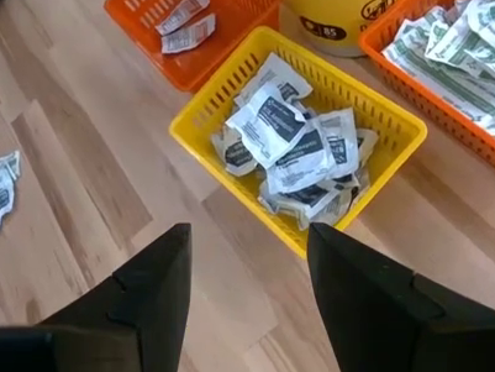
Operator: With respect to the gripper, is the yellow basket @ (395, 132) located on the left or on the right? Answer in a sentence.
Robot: From the hand's current position, the yellow basket @ (395, 132) is to the right.
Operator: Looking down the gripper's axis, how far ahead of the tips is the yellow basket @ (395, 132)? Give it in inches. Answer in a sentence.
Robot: The remaining forward travel before the fingers are even with the yellow basket @ (395, 132) is 6.7 in.
